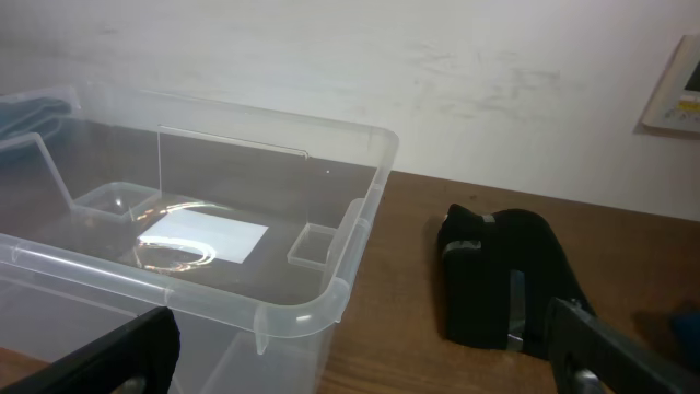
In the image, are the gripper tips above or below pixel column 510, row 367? above
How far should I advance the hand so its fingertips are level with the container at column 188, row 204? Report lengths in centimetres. about 33.4 cm
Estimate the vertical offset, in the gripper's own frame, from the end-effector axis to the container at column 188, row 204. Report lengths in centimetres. down: 12.6 cm
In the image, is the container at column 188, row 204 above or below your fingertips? above
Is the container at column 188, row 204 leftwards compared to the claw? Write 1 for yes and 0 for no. 1
